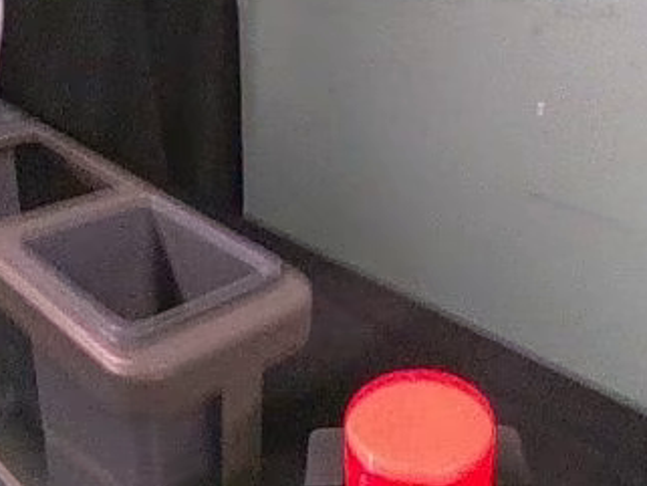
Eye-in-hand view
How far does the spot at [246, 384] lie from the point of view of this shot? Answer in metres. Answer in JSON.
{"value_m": 0.210}

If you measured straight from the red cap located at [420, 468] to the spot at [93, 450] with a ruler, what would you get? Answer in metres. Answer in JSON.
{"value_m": 0.133}

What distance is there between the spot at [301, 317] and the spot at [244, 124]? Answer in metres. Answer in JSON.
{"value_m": 0.839}

